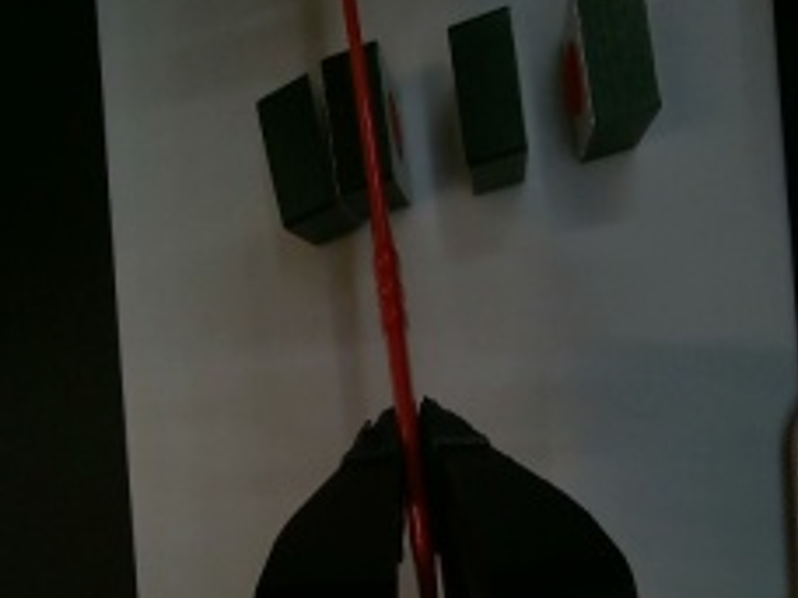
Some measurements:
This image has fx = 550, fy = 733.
The block at <484, 47> is approximately 1.8 cm in width.
Looking through the camera, the block at <484, 47> is about 16.7 cm away.
